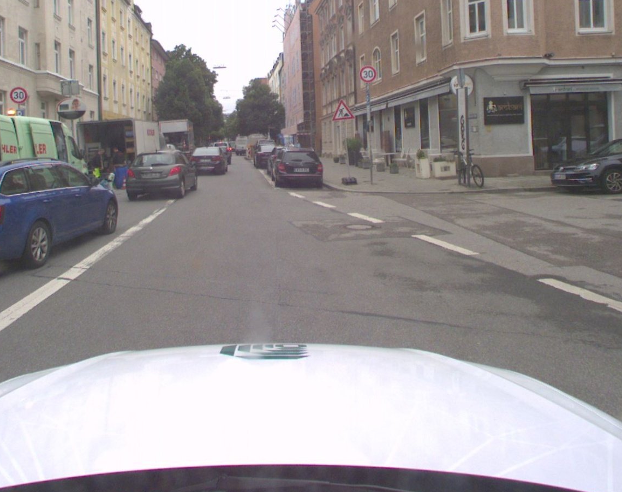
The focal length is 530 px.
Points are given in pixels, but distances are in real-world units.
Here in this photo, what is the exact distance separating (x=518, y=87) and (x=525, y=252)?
485 inches

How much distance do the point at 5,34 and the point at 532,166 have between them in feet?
78.5

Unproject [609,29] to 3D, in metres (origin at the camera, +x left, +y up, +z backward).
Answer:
(-10.11, 7.33, -18.16)

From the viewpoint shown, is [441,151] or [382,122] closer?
[441,151]

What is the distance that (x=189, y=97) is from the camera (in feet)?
197

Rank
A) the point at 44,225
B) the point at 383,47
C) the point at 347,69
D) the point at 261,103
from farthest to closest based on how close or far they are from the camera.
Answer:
the point at 261,103
the point at 347,69
the point at 383,47
the point at 44,225

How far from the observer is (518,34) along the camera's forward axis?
17.2 metres

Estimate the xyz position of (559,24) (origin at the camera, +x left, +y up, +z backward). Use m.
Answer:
(-8.35, 7.40, -17.75)

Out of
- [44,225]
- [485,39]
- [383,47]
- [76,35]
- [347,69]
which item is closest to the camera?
[44,225]

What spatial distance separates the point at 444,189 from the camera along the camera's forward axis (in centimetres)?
1627

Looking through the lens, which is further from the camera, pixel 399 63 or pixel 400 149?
pixel 400 149

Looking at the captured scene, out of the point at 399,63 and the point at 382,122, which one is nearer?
the point at 399,63

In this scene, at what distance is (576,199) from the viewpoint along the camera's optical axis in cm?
1280

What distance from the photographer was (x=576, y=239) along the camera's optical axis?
27.4ft

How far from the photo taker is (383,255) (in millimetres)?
7400

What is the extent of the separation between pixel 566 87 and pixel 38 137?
16644mm

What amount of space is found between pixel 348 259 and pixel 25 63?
87.0 feet

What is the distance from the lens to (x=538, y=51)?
17.4 meters

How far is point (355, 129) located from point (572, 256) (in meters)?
30.9

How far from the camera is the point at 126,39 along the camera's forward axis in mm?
49399

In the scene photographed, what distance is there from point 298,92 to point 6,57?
35.9 m

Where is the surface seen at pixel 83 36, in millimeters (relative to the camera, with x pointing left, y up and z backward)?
(16754, 15042, -35358)

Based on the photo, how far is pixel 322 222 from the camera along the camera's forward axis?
1022 cm
